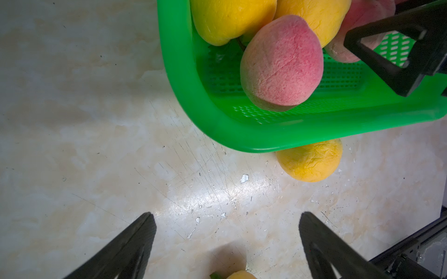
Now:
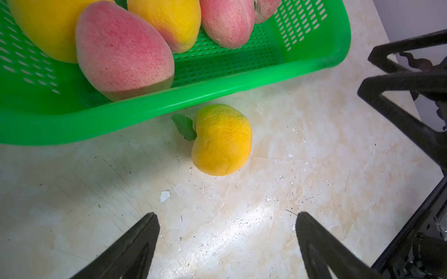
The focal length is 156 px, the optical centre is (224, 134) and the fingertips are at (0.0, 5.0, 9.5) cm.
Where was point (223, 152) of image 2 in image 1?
[321, 169]
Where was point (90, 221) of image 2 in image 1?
[192, 184]
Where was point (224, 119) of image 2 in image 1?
[332, 143]
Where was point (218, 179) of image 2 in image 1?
[283, 175]
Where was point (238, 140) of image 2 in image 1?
[335, 163]
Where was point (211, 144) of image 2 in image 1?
[316, 161]
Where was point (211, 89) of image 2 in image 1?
[344, 129]
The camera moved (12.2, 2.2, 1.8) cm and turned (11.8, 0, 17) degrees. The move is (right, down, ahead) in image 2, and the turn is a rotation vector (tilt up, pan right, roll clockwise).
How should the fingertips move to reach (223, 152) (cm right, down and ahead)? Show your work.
In image 1: (321, 169)
Lens distortion: small
With the camera's turn undone = (321, 169) rotated by (-11.8, 0, -17) degrees = (337, 172)
Shift in x = 337 - 223 = 114 px
Pixels from centre = 337 - 224 = 113 px
Depth = (focal length * move right - pixels from centre * move ahead) / shift = (156 * 12.2 - 113 * 1.8) / 114 = (1903.2 - 203.4) / 114 = 1699.8 / 114 = 14.9 cm
Right of the camera = (x - centre x) * depth / focal length = (223 - 224) * 14.9 / 156 = -0.1 cm
Down from the camera = (y - centre y) * depth / focal length = (152 - 134) * 14.9 / 156 = 1.7 cm
Offset = (right, down, depth) - fingertips = (-0.1, 1.7, 14.9) - (0.0, 5.0, 9.5) = (-0.1, -3.3, 5.4) cm
Would closing now pinch that exact spot? no
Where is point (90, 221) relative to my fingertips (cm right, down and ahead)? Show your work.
In image 1: (192, 184)
Lens distortion: small
With the camera's turn undone = (192, 184) rotated by (-11.8, 0, -17) degrees = (211, 230)
Shift in x = 211 - 90 = 121 px
Pixels from centre = 211 - 224 = -13 px
Depth = (focal length * move right - pixels from centre * move ahead) / shift = (156 * 12.2 - (-13) * 1.8) / 121 = (1903.2 - (-23.4)) / 121 = 1926.6 / 121 = 15.9 cm
Right of the camera: about -13.7 cm
Down from the camera: about 8.3 cm
Offset = (right, down, depth) - fingertips = (-13.7, 8.3, 15.9) - (0.0, 5.0, 9.5) = (-13.7, 3.3, 6.4) cm
Would closing now pinch that exact spot? no
